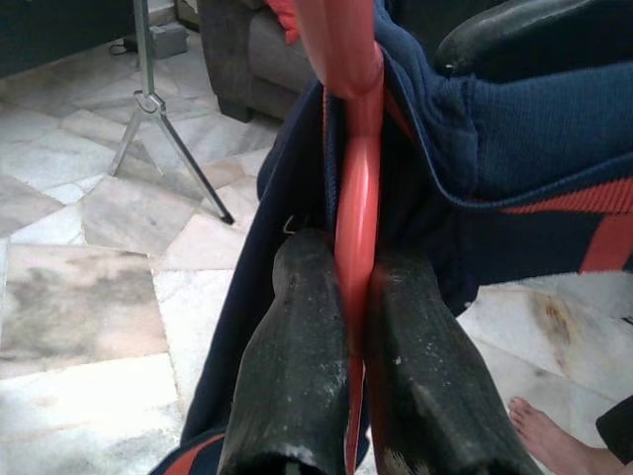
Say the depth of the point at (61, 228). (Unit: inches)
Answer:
roughly 38.2 inches
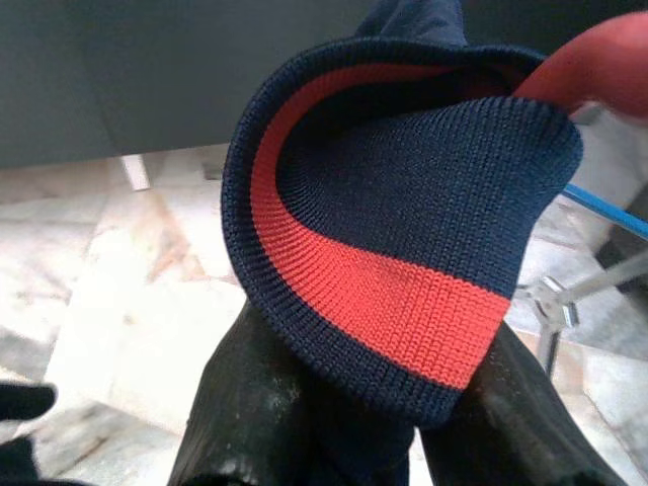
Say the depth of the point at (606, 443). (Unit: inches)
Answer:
roughly 30.1 inches
